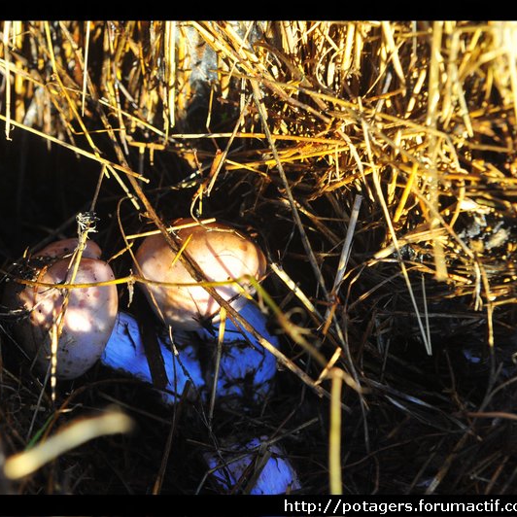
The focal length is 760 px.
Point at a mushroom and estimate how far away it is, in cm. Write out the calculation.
Pixel: (79, 309)
Edge pixels: (62, 240), (67, 378)
Span in the image = √((67 − 62)² + (378 − 240)²) = 138 px
Physical span ≈ 7.5 cm
Distance = focal length × physical span / span in the image = 760 × 7.5 / 138 = 41.3 cm
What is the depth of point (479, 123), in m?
0.363
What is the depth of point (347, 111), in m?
0.397
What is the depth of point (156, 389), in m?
0.439
